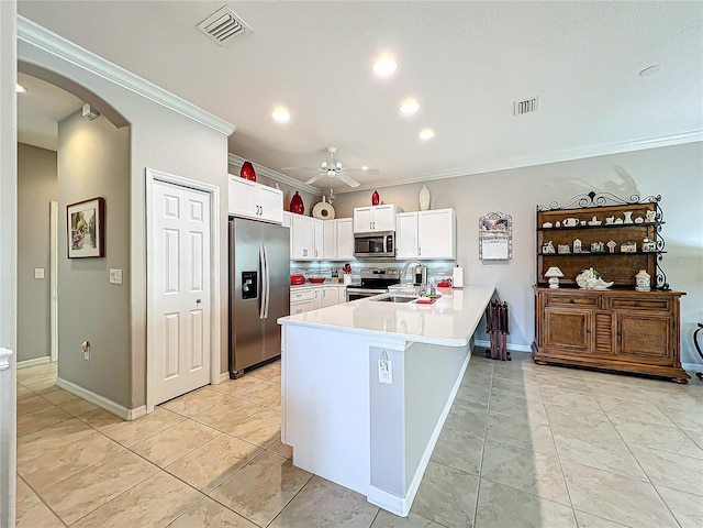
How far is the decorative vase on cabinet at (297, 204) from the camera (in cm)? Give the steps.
Edges: (298, 191), (298, 214)
True size ≈ 39.0 cm
Apparent size = 214 − 191 = 23 px
Focal length ≈ 300 px
Depth = focal length × true size / apparent size = 300 × 39.0 / 23 = 508.7 cm
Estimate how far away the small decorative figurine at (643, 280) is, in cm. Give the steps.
Edges: (642, 269), (642, 291)
True size ≈ 24.7 cm
Apparent size = 291 − 269 = 22 px
Depth = focal length × true size / apparent size = 300 × 24.7 / 22 = 336.8 cm
